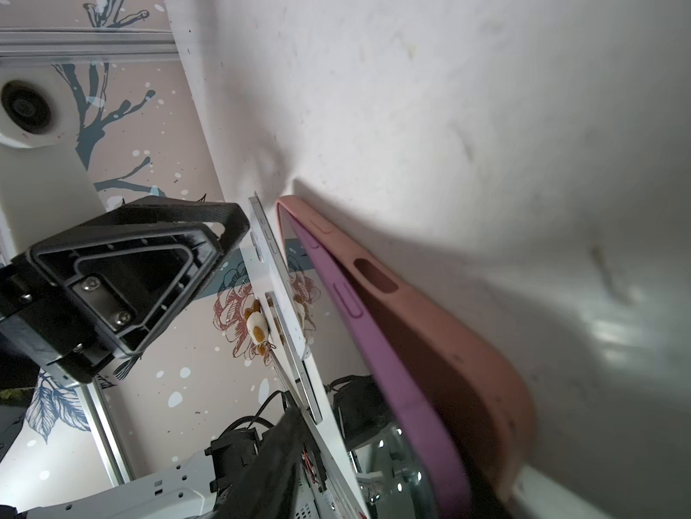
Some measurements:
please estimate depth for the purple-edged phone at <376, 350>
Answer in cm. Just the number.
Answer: 7.0
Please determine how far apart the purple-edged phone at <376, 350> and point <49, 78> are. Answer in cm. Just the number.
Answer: 20.1
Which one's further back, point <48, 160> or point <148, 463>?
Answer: point <148, 463>
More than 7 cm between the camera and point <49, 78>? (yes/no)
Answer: Yes.
